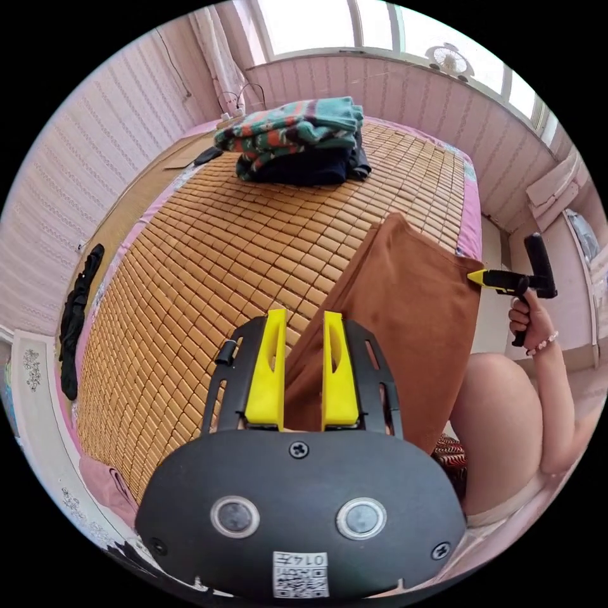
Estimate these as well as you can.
Question: Which is closer to where the photo was taken from, the point at column 161, row 324 or the point at column 378, row 156?
Answer: the point at column 161, row 324

Question: Are the camera and the point at column 418, row 228 separated by more than 200 mm? (yes/no)
Answer: yes

Question: Let me know the depth of the point at column 278, row 196.
Answer: 378 mm

Question: How much distance lies between the point at column 378, row 156 and the point at column 278, row 196, point to point?
Answer: 345 mm

Question: How far away from the viewer does the point at column 159, row 271 sit?
Answer: 368 mm

Question: Quick one: depth of the point at column 186, row 287?
Answer: 341 mm

